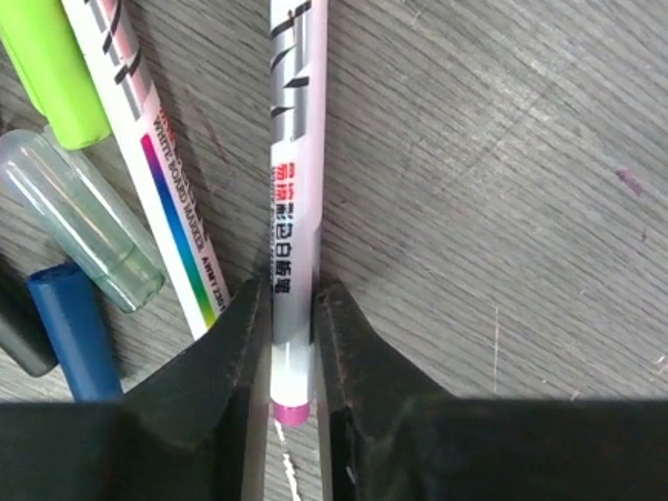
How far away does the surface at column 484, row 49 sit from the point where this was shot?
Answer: 12.3 centimetres.
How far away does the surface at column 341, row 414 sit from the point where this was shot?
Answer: 7.5 centimetres.
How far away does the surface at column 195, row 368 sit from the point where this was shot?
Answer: 9.3 centimetres.
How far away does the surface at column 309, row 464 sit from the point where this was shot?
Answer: 17.9 centimetres.
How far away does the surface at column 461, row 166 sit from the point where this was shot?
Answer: 13.5 centimetres.
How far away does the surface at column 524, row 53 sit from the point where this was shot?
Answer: 12.3 centimetres.
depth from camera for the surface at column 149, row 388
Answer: 8.6 centimetres.
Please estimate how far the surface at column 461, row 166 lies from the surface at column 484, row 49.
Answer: 2.4 centimetres.
